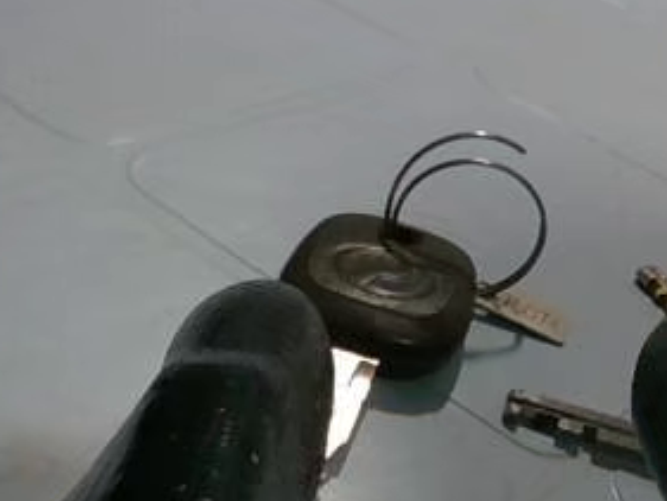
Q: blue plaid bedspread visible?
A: no
